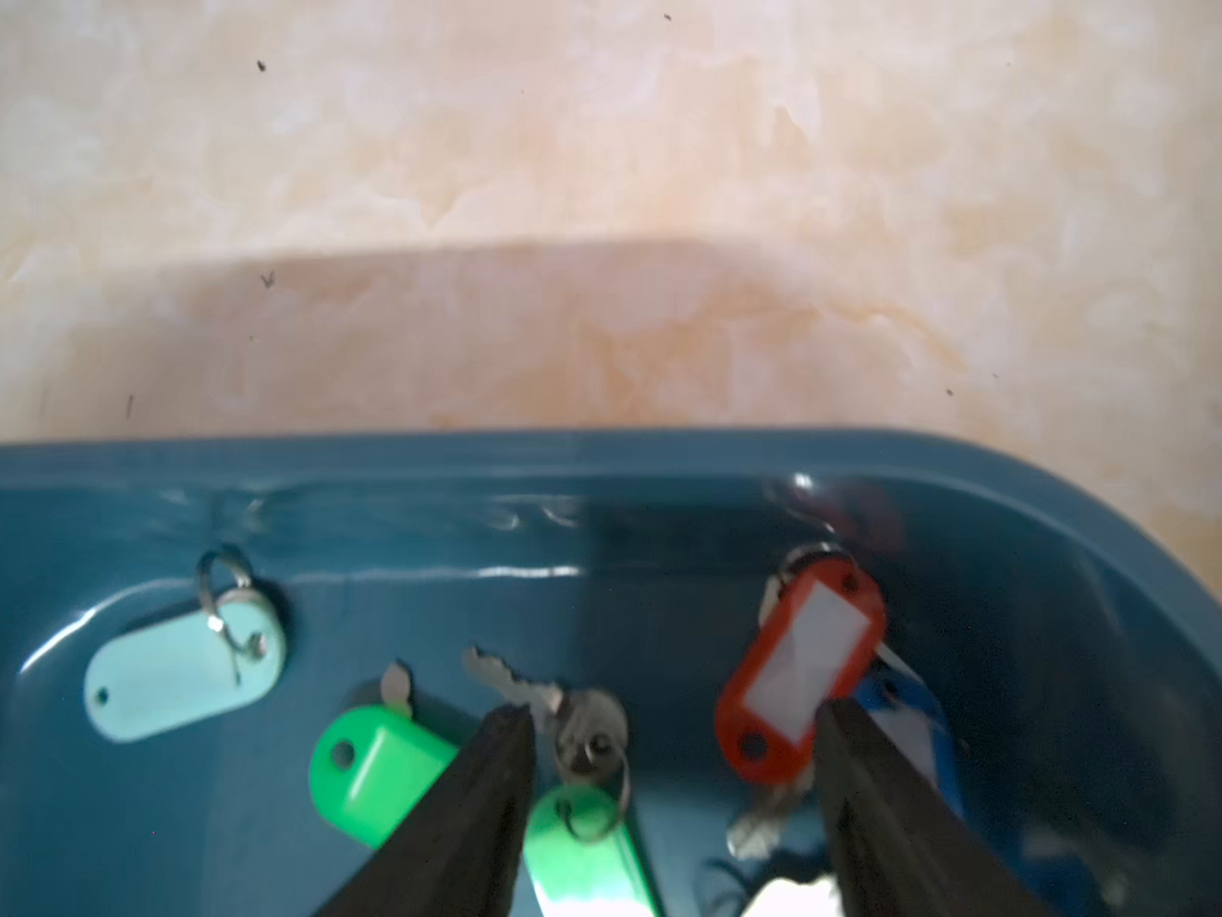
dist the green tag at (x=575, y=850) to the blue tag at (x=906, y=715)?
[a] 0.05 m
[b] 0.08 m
b
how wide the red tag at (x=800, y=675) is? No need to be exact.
0.02 m
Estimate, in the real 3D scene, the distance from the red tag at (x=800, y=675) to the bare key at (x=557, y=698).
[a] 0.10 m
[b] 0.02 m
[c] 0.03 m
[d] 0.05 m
d
